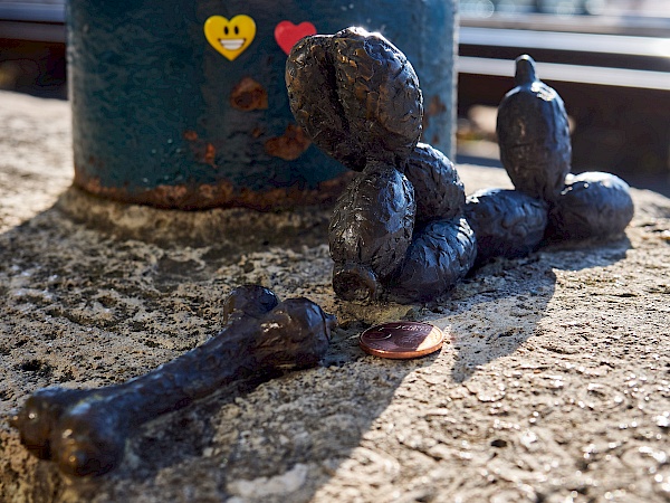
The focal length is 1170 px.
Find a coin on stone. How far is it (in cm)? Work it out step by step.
Pixel: (402, 340)
Opposite edges: (360, 341), (443, 338)
Apparent size = sqrt((443 - 360)^2 + (341 - 338)^2) = 83 px
True size: about 2.0 cm
Distance = focal length * true size / apparent size = 1170 * 2.0 / 83 = 28.2 cm
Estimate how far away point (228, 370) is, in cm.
26.2
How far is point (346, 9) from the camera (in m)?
0.357
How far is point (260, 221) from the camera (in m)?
0.365
